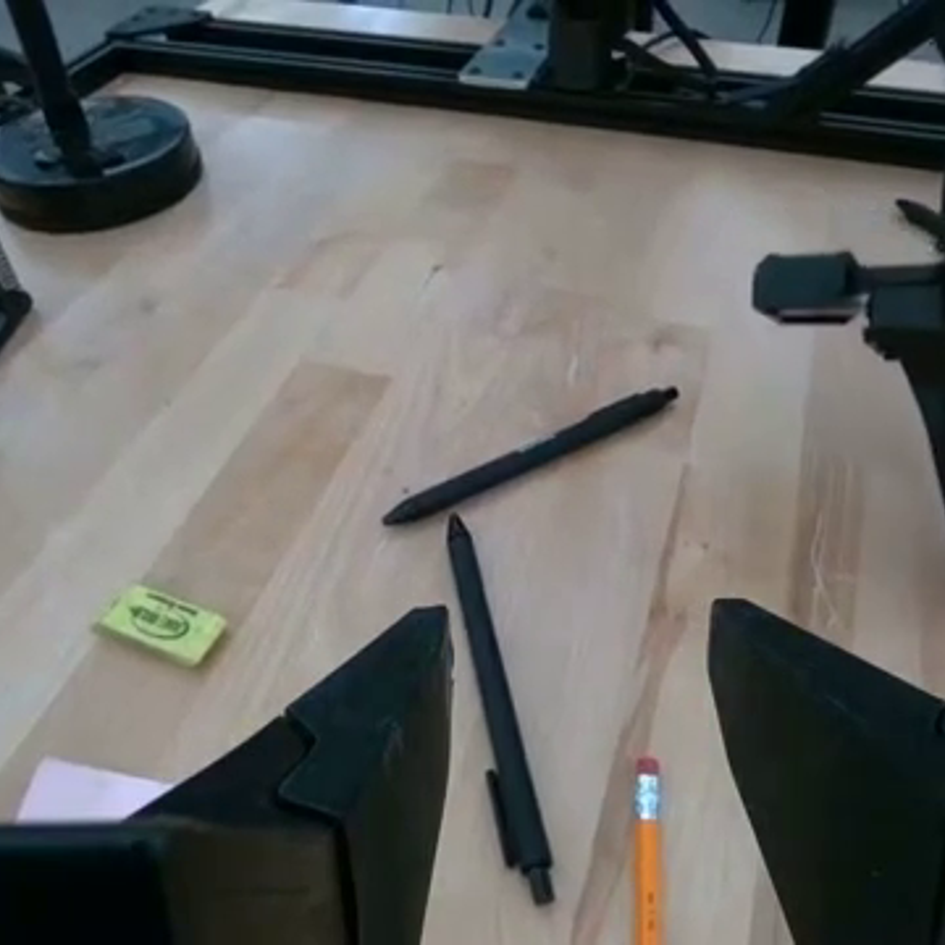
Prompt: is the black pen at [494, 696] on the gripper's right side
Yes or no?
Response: no

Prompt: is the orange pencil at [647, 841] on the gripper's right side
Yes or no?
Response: yes

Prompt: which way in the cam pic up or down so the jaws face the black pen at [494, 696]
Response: Down, in the image.

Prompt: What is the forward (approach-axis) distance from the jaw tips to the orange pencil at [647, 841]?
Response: Looks like 10.0 centimetres.

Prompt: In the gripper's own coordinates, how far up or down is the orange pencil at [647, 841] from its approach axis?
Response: It's 12.7 centimetres down.

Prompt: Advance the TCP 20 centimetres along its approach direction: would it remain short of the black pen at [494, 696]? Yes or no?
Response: no

